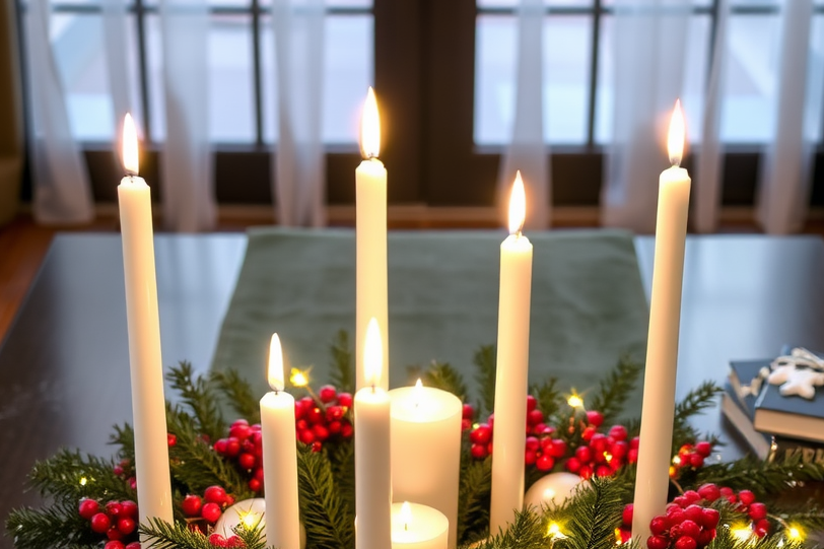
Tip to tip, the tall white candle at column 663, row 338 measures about 0.26 meters.
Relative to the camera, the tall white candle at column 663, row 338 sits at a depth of 1.29 meters.
